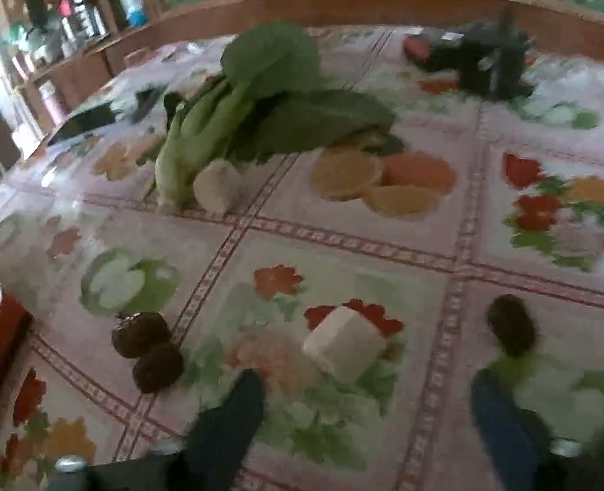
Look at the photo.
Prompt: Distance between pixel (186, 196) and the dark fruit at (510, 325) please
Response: ~19.2 cm.

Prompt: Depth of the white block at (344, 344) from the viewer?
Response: ~12.8 cm.

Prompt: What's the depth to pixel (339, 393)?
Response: ~13.6 cm.

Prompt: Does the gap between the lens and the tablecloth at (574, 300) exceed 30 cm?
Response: No.

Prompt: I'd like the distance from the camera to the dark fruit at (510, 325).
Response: ~12.4 cm.

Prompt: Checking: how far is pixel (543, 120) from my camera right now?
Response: ~22.9 cm.

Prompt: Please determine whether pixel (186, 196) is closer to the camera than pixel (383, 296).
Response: No.

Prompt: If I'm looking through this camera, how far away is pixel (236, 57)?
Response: ~26.1 cm.

